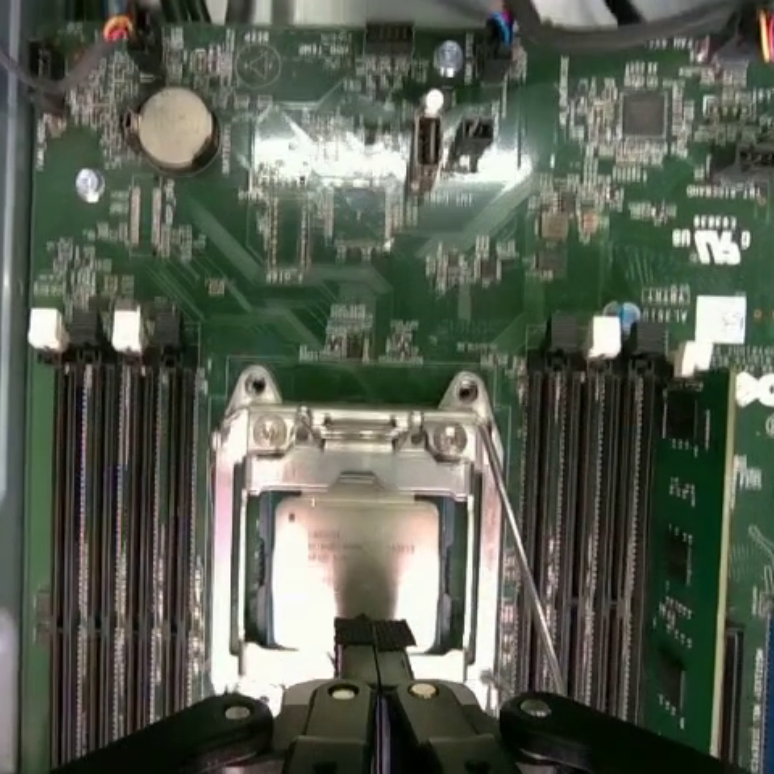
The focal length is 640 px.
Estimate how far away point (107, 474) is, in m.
0.170
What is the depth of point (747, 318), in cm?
16.7
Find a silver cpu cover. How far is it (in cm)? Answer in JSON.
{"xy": [241, 540], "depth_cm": 17.0}
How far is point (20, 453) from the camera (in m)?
0.169
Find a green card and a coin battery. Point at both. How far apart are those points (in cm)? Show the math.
Green card: pixel (689, 534), depth ≈ 14.7 cm
Coin battery: pixel (176, 131), depth ≈ 16.4 cm
Offset in the image plane ≈ 15.9 cm
Depth offset = 16.4 - 14.7 = 1.7 cm
Total distance = √(offset in the image plane² + depth offset²) = √(15.9² + 1.7²) = 16.0 cm
